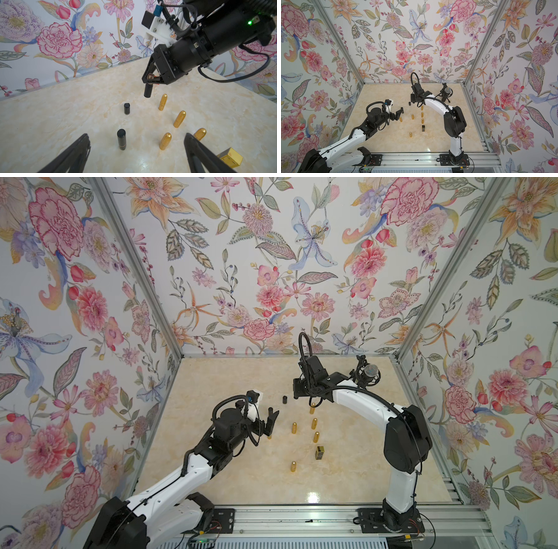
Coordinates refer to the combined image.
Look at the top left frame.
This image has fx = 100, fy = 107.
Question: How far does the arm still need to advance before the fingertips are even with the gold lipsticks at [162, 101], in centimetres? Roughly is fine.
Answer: 21 centimetres

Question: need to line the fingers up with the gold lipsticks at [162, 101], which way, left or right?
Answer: Right

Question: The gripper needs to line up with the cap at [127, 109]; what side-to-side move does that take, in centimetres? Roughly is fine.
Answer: Left by 3 centimetres

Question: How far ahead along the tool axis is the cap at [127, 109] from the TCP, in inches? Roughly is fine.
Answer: 8 inches

